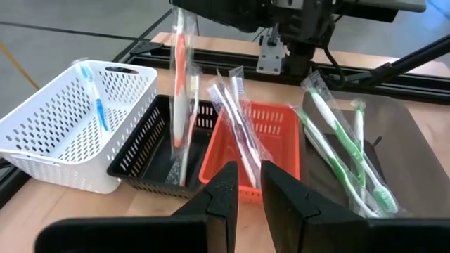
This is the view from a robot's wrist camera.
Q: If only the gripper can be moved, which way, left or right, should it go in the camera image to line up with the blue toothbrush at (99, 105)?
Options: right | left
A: left
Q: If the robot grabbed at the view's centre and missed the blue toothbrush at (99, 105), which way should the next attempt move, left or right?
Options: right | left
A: left
